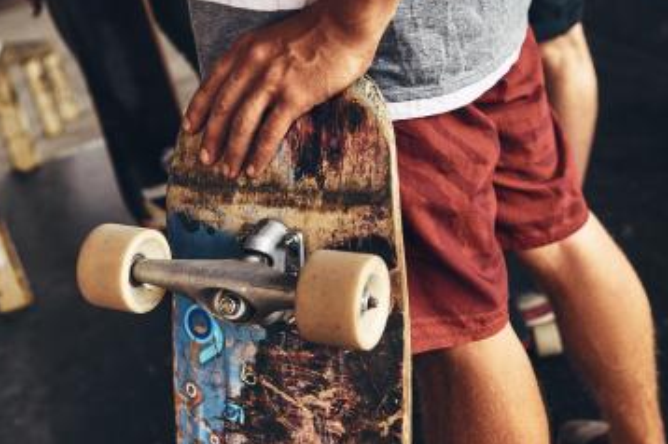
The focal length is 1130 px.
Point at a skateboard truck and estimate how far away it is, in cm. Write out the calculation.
Location: (245, 282)
Opposite edges: (77, 263), (387, 301)
Apparent size = √((387 - 77)² + (301 - 263)²) = 312 px
True size ≈ 25.8 cm
Distance from the camera = focal length · true size / apparent size = 1130 · 25.8 / 312 = 93.4 cm
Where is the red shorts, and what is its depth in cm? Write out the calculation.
Location: (480, 202)
Opposite edges: (435, 347), (532, 38)
Apparent size = √((532 - 435)² + (347 - 38)²) = 324 px
True size ≈ 29.5 cm
Distance from the camera = focal length · true size / apparent size = 1130 · 29.5 / 324 = 102.9 cm
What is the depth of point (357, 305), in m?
0.863
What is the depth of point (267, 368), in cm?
104.0
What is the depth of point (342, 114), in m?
0.971
